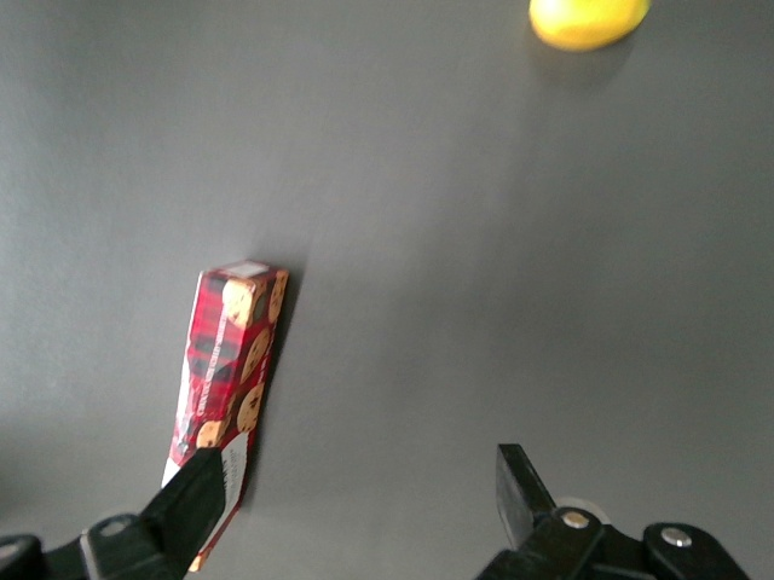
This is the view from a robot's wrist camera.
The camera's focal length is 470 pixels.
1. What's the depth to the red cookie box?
33.6 centimetres.
